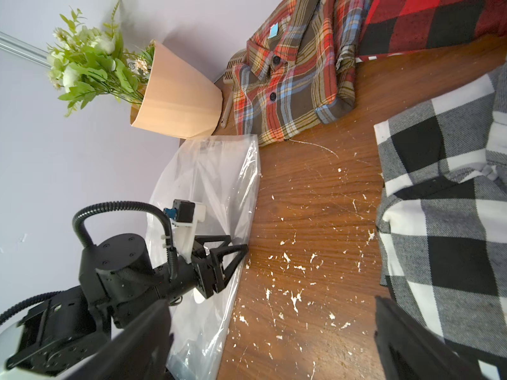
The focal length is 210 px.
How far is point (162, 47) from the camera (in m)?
0.48
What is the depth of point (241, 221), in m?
0.42
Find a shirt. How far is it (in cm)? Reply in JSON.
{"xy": [294, 91], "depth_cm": 34.4}
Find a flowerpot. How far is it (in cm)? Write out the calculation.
Position in the image: (180, 108)
Edges: (147, 84), (221, 112)
Size in the image = √((221 − 147)² + (112 − 84)²) = 79 px
True size ≈ 19.2 cm
Depth = focal length × true size ÷ size in the image = 210 × 19.2 ÷ 79 = 51.0 cm
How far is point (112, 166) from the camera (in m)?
0.72
